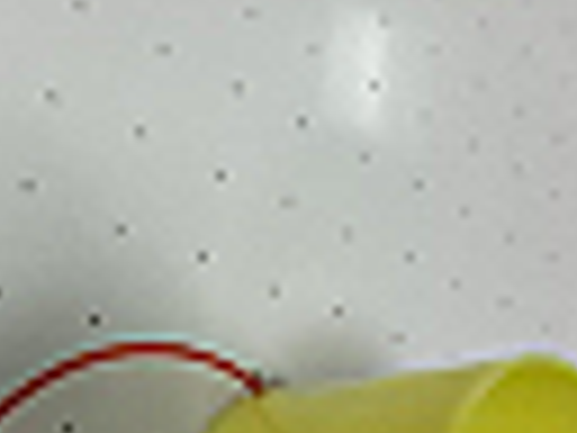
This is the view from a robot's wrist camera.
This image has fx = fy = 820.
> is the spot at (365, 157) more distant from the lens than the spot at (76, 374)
yes
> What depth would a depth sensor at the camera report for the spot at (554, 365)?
17.1 centimetres
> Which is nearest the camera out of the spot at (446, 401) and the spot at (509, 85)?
the spot at (446, 401)
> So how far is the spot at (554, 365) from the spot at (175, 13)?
13.1 centimetres
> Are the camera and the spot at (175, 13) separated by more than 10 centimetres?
yes
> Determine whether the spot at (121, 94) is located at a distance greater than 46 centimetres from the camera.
no
